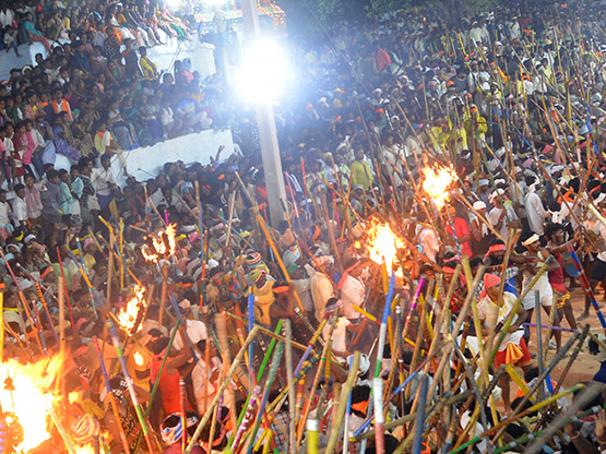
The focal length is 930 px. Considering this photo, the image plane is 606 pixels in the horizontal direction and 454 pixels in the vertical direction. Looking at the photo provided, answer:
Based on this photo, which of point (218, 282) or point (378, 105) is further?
point (378, 105)

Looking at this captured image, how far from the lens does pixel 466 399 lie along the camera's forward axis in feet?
17.6

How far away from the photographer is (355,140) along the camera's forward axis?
52.6 feet

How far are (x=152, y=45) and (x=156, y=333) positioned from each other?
13.1m

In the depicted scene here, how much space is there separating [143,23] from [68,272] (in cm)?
1153

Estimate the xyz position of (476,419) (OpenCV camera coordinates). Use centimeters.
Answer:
(89, 99, 481)

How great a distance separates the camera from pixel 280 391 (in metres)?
5.76

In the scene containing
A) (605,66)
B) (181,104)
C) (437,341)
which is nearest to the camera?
(437,341)

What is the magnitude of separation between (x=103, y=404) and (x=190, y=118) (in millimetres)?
11689

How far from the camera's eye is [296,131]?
18874mm

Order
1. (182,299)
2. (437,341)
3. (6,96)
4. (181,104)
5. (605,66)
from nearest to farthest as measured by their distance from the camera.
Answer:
(437,341) < (182,299) < (6,96) < (181,104) < (605,66)

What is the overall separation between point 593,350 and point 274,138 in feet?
17.3

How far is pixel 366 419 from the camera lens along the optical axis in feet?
17.3

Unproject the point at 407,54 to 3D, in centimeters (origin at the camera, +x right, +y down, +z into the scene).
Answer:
(280, -466, 2623)

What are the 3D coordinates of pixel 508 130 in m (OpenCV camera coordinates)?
(3.39, -1.58, 16.08)

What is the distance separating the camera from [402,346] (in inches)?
241

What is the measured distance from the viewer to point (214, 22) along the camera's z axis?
22441mm

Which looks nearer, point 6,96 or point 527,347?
point 527,347

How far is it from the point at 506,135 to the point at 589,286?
4.88 metres

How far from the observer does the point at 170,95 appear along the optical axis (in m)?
18.0

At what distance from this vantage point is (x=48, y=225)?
1231 cm

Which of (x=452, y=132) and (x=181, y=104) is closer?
(x=452, y=132)

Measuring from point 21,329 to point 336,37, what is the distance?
2286 centimetres
